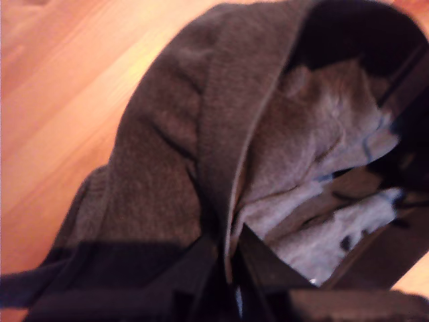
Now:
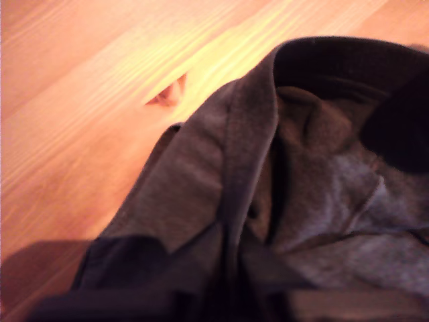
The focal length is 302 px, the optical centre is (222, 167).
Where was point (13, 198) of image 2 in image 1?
[67, 166]
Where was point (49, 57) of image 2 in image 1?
[80, 68]
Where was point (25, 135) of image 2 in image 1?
[70, 124]
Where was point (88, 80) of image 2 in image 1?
[109, 82]
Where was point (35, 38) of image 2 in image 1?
[69, 55]
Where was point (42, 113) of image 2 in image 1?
[80, 107]
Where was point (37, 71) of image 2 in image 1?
[73, 79]
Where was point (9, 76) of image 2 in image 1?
[53, 83]
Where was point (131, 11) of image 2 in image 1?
[134, 30]
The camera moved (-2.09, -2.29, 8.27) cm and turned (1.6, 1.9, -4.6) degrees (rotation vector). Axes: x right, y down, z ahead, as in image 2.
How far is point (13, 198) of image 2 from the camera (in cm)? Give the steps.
Same point in image 1: (67, 166)
Lens distortion: small
Without the rotation = (67, 166) rotated by (-1.6, -1.9, 4.6) degrees = (54, 161)
Parallax in x = 54 - 13 = 41 px
Pixels from centre = 54 - 222 = -168 px
Depth = (focal length * move right - pixels from centre * move ahead) / parallax = (302 * (-2.09) - (-168) * 8.27) / 41 = (-631.18 - (-1389.36)) / 41 = 758.18 / 41 = 18.5 cm
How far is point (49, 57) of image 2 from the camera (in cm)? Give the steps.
Same point in image 1: (80, 68)
Lens distortion: small
Without the rotation = (80, 68) rotated by (-1.6, -1.9, 4.6) degrees = (77, 64)
Parallax in x = 77 - 49 = 28 px
Pixels from centre = 77 - 222 = -145 px
Depth = (focal length * move right - pixels from centre * move ahead) / parallax = (302 * (-2.09) - (-145) * 8.27) / 28 = (-631.18 - (-1199.15)) / 28 = 567.97 / 28 = 20.3 cm
